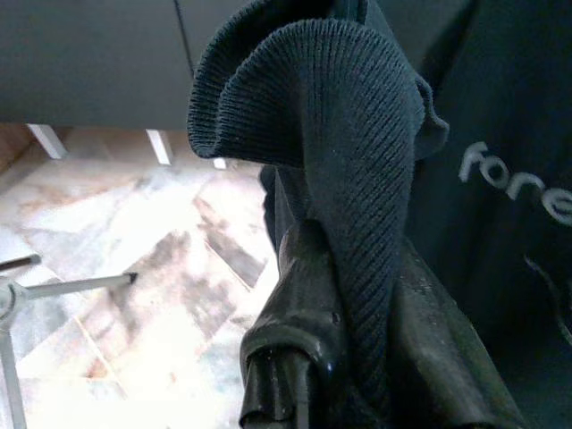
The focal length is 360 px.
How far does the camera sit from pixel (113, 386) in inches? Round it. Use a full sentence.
In camera coordinates, pixel (113, 386) has a depth of 30in.
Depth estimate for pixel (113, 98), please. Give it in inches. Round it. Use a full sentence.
The camera sees pixel (113, 98) at a depth of 36in.
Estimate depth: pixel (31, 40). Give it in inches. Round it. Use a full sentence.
The range from the camera to pixel (31, 40) is 33in.
